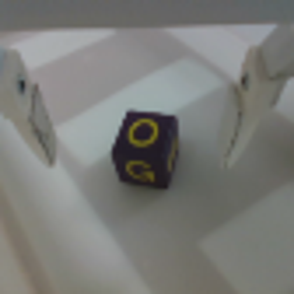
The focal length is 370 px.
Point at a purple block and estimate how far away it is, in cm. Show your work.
Position in the image: (148, 152)
Opposite edges: (145, 113), (145, 183)
Apparent size = 183 - 113 = 70 px
Real size: about 4.7 cm
Distance = focal length * real size / apparent size = 370 * 4.7 / 70 = 24.8 cm
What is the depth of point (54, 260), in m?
0.223
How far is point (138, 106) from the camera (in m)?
0.304
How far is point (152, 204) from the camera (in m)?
0.244
